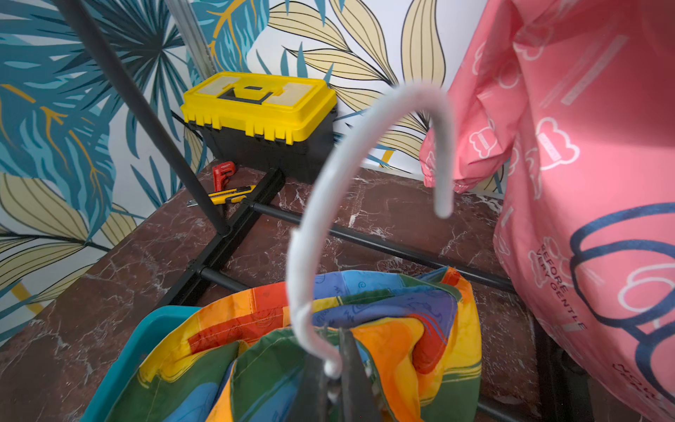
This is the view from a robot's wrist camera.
Q1. Depth order question: does the surface at (x=542, y=350) come after the surface at (x=423, y=72) going away from the camera? Yes or no?
A1. no

Q2. Kindly provide the distance between the surface at (x=542, y=350) and the surface at (x=119, y=302). [cm] Leave out the unit.
A2. 68.3

Q3. Calculate the distance from the surface at (x=423, y=72) to the surface at (x=158, y=355). [cm] Leave out the unit.
A3. 55.5

